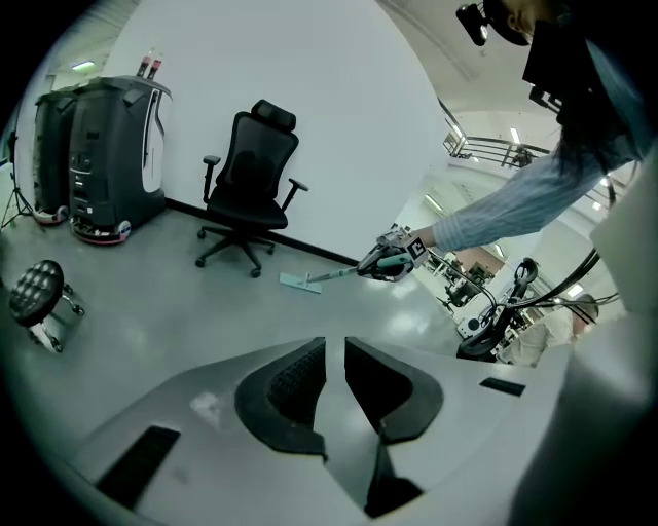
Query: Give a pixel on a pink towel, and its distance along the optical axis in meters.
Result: not in view
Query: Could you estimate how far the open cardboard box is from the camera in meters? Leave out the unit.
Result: open cardboard box not visible
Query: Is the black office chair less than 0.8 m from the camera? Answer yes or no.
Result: no
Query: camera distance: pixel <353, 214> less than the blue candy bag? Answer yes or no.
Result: no blue candy bag in this image
